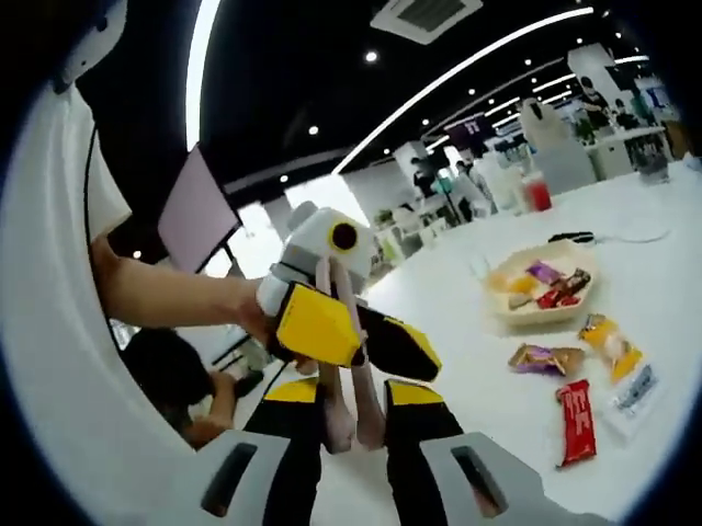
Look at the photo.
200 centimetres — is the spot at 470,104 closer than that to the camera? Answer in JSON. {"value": false}
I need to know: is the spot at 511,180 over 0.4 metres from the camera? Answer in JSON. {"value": true}
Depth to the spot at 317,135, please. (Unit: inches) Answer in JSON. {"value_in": 142.4}
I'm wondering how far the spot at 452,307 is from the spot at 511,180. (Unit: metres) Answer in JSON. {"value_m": 0.580}
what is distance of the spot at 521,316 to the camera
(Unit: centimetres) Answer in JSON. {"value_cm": 22.9}
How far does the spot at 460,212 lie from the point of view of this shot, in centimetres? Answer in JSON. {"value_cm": 364.3}
